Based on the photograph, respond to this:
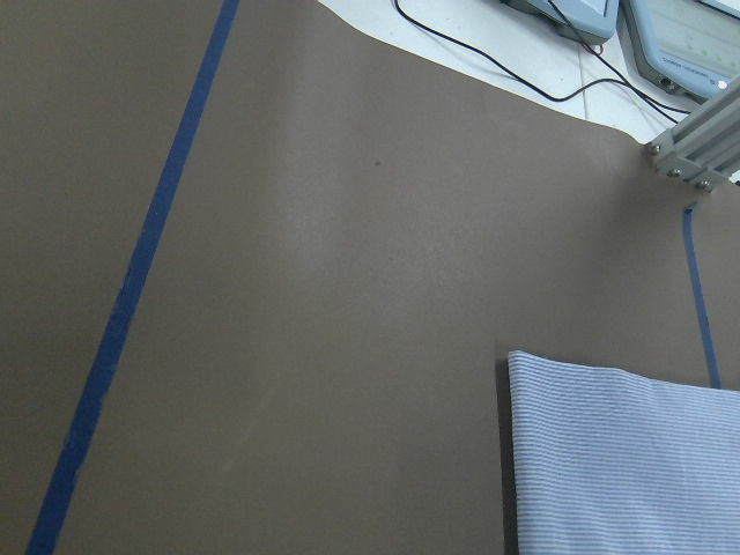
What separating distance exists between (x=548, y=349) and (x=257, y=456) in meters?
0.196

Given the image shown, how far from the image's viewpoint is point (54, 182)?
0.277 m

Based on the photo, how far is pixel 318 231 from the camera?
32.2cm

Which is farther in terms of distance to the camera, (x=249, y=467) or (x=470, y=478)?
(x=470, y=478)

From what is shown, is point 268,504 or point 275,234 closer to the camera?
point 268,504

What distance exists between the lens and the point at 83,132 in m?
0.294

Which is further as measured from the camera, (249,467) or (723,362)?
(723,362)

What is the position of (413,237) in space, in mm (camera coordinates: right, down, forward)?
(28, -28, 346)

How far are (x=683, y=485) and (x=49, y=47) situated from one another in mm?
465

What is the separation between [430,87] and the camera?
410mm

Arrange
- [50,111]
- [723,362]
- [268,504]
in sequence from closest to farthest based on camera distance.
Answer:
[268,504] < [50,111] < [723,362]

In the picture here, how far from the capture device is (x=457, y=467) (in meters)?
0.293

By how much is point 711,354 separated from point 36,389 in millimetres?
436

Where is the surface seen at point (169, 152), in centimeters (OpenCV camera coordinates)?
(-11.5, -7.4, 30.8)

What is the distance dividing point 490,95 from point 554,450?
275 mm

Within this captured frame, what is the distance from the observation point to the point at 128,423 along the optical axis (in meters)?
0.244

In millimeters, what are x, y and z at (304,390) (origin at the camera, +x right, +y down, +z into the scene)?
(-34, 57, 280)

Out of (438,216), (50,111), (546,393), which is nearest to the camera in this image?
(50,111)

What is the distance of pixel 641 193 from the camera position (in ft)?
1.472

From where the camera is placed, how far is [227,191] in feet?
1.019

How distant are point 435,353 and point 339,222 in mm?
98

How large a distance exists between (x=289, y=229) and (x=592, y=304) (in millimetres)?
218

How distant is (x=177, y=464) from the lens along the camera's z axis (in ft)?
0.802
